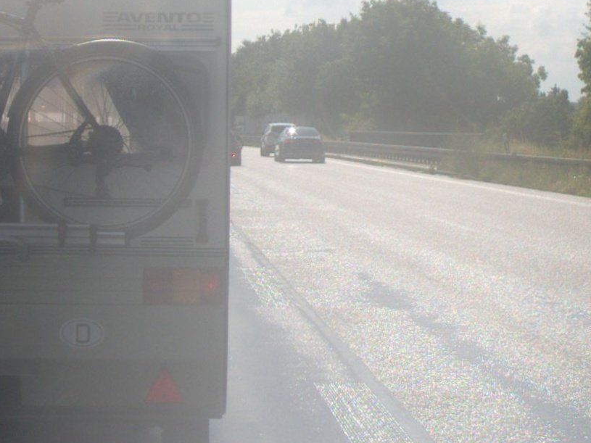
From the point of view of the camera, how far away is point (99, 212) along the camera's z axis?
904 cm

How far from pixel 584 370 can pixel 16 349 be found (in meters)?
6.84

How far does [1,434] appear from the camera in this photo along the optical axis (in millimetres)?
9554

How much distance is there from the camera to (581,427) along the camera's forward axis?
12.6 meters

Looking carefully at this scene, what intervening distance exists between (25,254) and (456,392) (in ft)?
18.9

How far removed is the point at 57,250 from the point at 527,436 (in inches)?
169

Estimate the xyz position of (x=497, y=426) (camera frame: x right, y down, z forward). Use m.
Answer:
(1.01, 1.02, 12.57)

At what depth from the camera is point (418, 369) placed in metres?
15.5

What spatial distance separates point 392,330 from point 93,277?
9.57 metres

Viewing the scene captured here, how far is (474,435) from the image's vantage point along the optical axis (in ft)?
40.2

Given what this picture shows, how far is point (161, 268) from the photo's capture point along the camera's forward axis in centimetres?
913

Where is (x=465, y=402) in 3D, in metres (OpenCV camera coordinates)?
(0.93, 0.98, 13.68)

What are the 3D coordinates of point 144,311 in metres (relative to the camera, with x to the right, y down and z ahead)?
(-0.56, 0.33, 9.14)

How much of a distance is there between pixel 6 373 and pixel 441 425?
3.96 m

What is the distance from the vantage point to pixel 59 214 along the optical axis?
28.3 ft

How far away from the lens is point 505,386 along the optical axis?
1469 centimetres

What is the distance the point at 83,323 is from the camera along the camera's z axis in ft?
29.9
